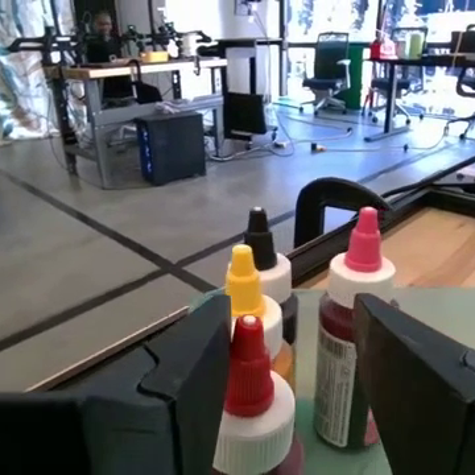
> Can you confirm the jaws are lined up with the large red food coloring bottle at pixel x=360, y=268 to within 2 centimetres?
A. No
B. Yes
A
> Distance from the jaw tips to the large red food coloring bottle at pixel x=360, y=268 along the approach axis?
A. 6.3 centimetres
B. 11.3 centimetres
A
